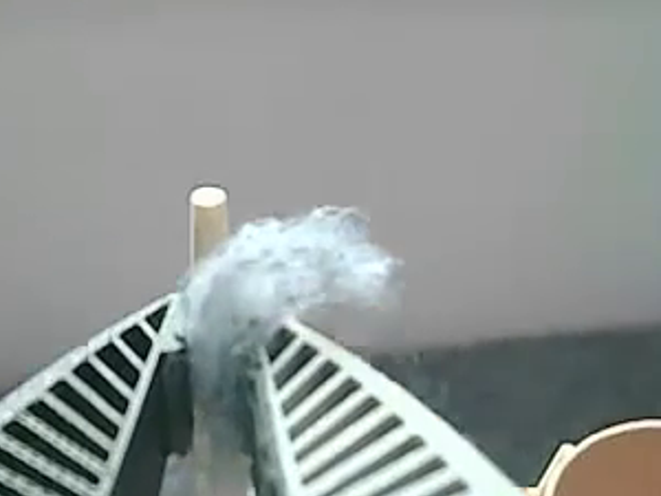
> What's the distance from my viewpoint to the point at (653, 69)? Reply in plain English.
The point at (653, 69) appears at a camera distance of 0.504 m.
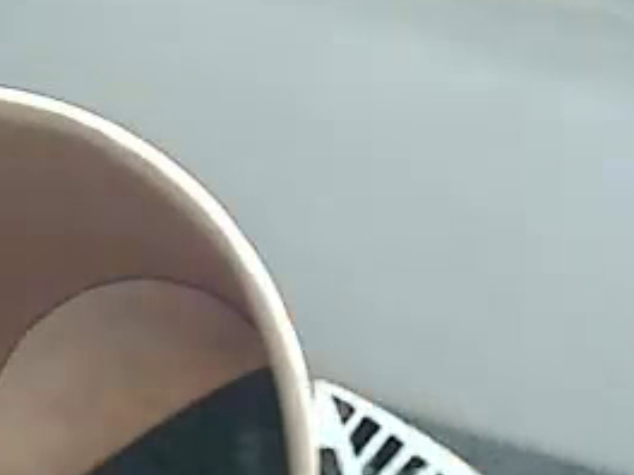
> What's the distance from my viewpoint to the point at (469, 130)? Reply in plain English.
The point at (469, 130) appears at a camera distance of 0.478 m.
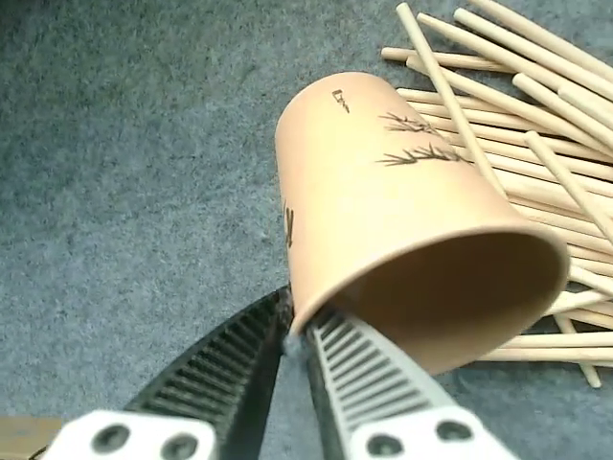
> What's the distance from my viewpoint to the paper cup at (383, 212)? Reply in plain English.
The paper cup at (383, 212) appears at a camera distance of 0.106 m.
